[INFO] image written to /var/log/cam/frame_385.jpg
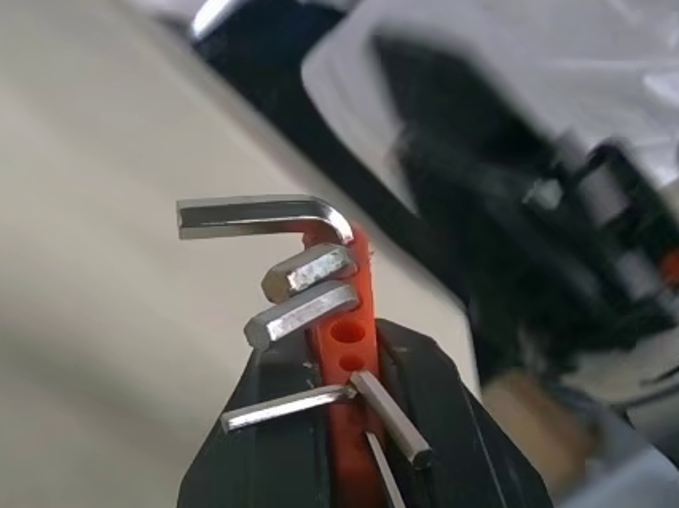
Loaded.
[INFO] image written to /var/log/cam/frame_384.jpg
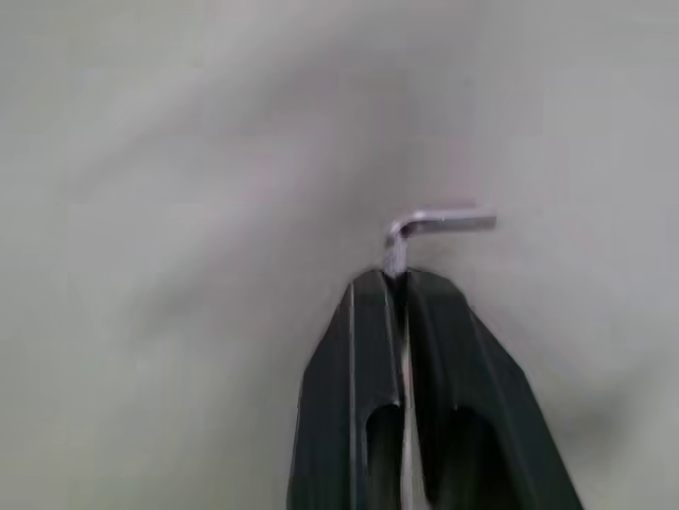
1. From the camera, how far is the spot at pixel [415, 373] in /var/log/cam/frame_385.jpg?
That's 7.8 cm.
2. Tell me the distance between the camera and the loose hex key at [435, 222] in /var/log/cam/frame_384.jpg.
Approximately 10.0 cm.
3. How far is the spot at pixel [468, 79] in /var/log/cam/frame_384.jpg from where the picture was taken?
The camera is 12.9 cm from the spot at pixel [468, 79] in /var/log/cam/frame_384.jpg.
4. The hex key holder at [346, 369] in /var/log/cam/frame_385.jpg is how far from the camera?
It's roughly 8.2 cm from the lens.
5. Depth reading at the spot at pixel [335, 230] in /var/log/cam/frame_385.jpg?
Its depth is about 9.2 cm.
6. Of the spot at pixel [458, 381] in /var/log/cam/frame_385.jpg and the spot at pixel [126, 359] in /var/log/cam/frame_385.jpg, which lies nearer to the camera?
That would be the spot at pixel [458, 381] in /var/log/cam/frame_385.jpg.
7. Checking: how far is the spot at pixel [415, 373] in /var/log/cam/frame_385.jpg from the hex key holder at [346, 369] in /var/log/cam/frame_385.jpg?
Straight line: 0.9 cm.
